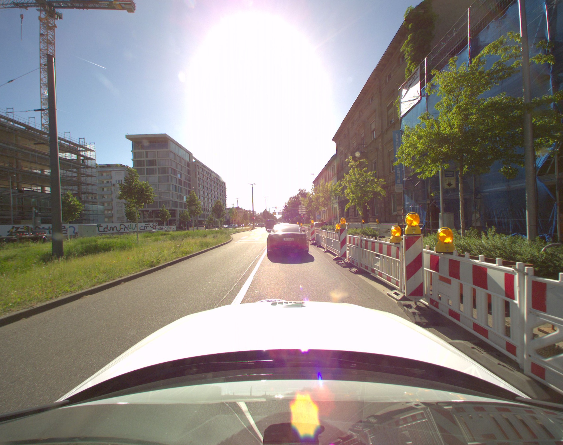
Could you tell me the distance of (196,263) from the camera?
808 cm

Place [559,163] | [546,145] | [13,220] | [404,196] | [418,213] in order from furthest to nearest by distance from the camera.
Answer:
[13,220]
[418,213]
[404,196]
[559,163]
[546,145]

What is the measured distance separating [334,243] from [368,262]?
337 cm

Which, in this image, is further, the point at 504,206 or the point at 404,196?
the point at 404,196

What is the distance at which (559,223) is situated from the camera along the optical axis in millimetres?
7066

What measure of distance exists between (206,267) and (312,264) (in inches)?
145

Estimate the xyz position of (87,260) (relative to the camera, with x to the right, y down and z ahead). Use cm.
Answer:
(-749, 147, 796)

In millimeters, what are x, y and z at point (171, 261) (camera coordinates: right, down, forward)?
(-4292, 1478, 7925)

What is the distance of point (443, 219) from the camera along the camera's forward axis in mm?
8543

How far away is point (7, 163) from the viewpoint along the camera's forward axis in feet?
117

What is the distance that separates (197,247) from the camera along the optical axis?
11.9m

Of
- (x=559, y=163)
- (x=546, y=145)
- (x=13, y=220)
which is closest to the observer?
(x=546, y=145)

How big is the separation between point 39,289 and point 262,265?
5494mm

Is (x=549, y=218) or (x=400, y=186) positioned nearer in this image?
(x=549, y=218)

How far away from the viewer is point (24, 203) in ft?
123

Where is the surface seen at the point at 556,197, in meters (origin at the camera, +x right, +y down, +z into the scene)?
(7.88, -0.69, 6.12)

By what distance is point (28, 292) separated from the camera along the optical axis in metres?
4.60

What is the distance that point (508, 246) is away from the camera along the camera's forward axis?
17.6 ft

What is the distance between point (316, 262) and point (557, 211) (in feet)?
27.7

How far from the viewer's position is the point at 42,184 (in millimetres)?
45825

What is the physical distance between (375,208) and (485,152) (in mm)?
15517

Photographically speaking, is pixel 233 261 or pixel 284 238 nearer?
pixel 233 261

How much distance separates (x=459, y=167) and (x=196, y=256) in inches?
419
